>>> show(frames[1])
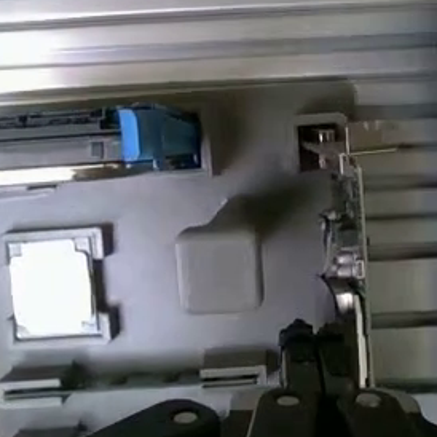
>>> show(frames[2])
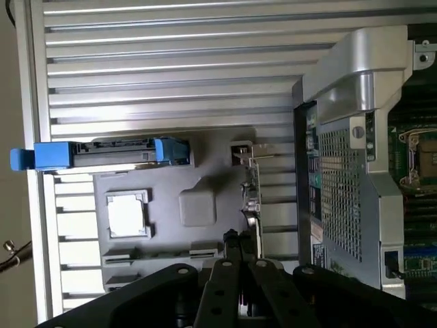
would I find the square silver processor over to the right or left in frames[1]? left
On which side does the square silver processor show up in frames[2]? left
